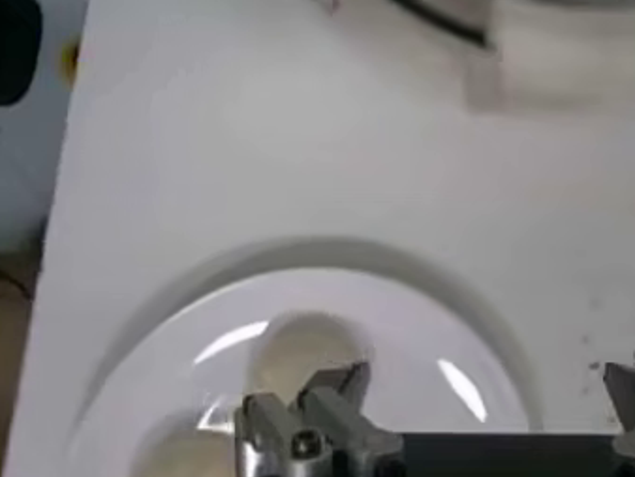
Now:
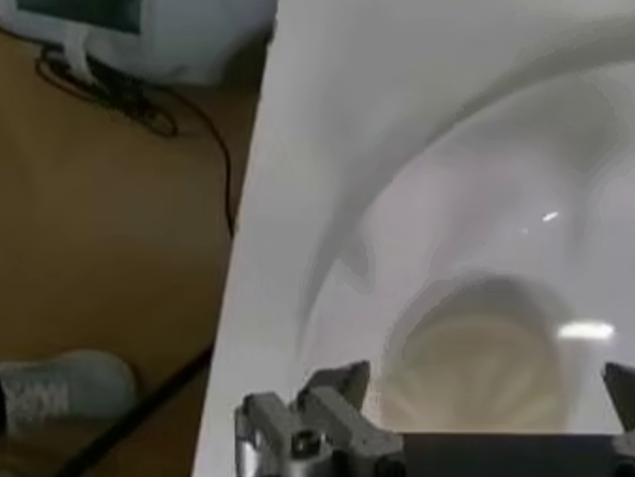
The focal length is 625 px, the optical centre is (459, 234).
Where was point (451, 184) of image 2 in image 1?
[164, 358]
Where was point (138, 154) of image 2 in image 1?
out of view
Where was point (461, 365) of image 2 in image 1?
[168, 474]
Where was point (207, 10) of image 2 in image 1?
[13, 191]
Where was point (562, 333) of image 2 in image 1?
hidden
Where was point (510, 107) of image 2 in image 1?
[197, 307]
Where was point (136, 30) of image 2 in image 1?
out of view
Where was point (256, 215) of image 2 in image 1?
[30, 391]
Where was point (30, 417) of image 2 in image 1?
out of view
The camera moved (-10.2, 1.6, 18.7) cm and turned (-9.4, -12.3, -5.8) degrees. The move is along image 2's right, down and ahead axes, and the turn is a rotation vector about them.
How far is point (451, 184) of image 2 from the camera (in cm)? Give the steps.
Same point in image 1: (164, 358)
Lens distortion: small
Corrected for the turn = (164, 358) rotated by (9.4, 12.3, 5.8) degrees = (313, 227)
Shift in x = 313 - 451 = -138 px
Pixels from centre = 313 - 459 = -146 px
Depth = (focal length · move right - pixels from centre · move ahead) / shift = (625 · (-10.2) - (-146) · 18.7) / (-138) = (-6375 - (-2730.2)) / (-138) = -3644.8 / (-138) = 26.4 cm
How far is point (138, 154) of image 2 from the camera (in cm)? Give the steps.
Same point in image 1: out of view, so can't triangulate
Depth ≈ 107.9 cm
